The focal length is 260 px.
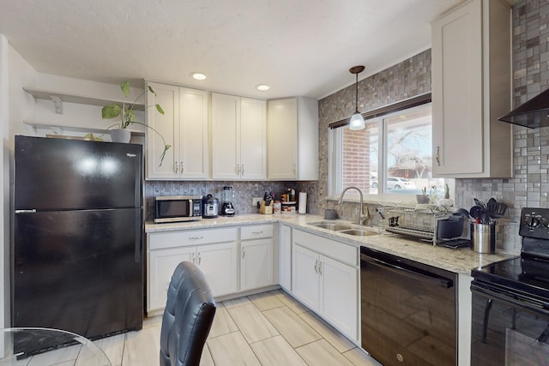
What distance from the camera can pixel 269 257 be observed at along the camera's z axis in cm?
298

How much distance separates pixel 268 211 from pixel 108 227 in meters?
1.82

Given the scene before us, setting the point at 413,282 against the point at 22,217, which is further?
the point at 22,217

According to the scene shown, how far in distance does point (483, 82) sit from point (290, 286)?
242 centimetres

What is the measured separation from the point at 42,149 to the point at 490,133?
3.01 metres

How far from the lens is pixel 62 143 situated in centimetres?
197

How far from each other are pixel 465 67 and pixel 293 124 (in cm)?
194

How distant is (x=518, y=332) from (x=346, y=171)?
218 centimetres

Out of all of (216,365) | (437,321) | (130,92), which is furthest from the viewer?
(130,92)

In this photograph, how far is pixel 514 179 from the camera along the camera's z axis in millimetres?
1571

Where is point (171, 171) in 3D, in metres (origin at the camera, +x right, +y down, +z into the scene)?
(-1.13, -0.12, 2.80)

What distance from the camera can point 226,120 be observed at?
3.12 metres

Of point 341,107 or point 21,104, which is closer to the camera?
point 21,104

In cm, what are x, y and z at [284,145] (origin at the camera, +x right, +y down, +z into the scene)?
(13, -48, 330)

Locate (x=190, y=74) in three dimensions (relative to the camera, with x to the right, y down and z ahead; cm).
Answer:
(-84, -109, 258)

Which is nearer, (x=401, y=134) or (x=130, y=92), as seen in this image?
(x=401, y=134)

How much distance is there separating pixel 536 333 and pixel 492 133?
1.04 meters

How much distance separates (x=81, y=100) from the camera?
8.54 feet

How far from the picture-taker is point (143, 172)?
8.15 feet

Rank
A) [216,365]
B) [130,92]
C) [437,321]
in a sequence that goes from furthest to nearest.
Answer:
1. [130,92]
2. [216,365]
3. [437,321]

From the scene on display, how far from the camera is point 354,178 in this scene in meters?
3.00

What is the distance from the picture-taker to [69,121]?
8.77 feet

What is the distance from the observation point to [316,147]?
11.1ft
